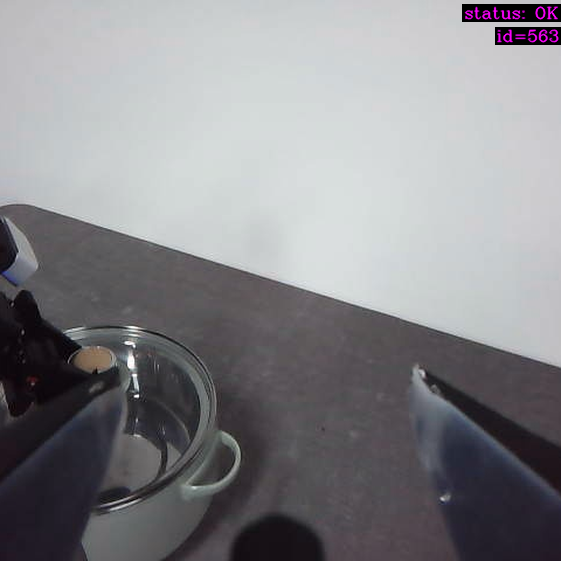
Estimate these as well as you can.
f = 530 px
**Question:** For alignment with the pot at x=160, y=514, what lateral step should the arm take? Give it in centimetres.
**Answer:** 9.5cm left.

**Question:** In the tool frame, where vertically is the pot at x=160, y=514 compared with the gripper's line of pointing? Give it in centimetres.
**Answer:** 29.4cm down.

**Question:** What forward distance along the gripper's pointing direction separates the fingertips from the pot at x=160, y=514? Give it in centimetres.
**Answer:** ~24.8cm.

